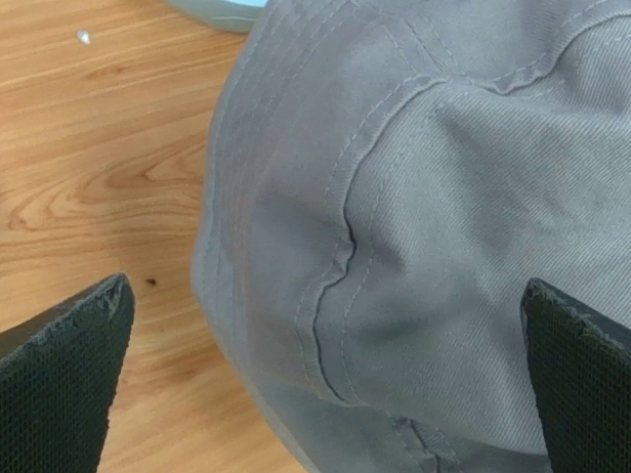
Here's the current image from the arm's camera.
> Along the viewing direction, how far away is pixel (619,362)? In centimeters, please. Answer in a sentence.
It's 10.0 centimetres away.
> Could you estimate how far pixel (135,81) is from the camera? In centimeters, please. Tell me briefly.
Roughly 39.9 centimetres from the viewpoint.
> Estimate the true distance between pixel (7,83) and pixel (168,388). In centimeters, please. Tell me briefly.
Looks like 19.7 centimetres.
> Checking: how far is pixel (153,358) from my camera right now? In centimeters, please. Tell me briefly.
36.8 centimetres, roughly.
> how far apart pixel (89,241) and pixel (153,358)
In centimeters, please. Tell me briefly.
Looks like 7.4 centimetres.
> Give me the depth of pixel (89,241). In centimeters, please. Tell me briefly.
Somewhere near 37.3 centimetres.
